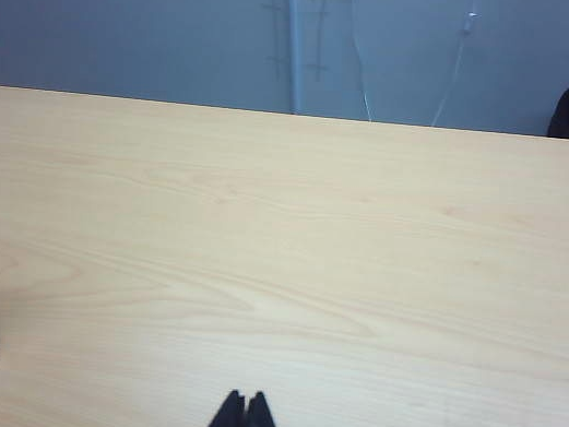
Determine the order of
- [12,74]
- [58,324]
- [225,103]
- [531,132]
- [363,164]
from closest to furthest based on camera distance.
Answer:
[58,324] < [363,164] < [531,132] < [225,103] < [12,74]

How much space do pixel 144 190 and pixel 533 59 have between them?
163.7 cm

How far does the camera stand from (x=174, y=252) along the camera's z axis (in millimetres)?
519

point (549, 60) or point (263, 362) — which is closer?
point (263, 362)

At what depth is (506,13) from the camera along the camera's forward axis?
5.581ft

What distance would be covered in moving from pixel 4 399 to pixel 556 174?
61.9 cm

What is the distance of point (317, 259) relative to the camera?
0.499m

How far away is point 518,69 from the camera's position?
5.879 feet

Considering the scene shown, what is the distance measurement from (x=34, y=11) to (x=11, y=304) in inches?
84.66

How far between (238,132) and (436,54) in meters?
1.377

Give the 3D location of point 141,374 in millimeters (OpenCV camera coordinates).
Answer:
(-115, 129, 402)

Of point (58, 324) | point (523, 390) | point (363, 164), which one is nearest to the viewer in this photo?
point (523, 390)

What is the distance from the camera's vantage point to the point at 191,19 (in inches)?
80.26

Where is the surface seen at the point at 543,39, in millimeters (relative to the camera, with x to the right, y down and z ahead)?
(893, -599, 1712)

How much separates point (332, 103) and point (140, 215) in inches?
64.25

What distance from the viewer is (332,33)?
192.1cm

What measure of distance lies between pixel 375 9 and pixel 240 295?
5.347ft

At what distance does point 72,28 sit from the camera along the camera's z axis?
7.236 ft

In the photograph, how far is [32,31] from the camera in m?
2.273

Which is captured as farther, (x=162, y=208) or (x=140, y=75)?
(x=140, y=75)

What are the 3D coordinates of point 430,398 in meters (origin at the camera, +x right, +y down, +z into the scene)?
(0.110, 0.139, 0.371)

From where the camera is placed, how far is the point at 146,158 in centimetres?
67.5

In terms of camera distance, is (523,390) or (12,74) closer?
(523,390)
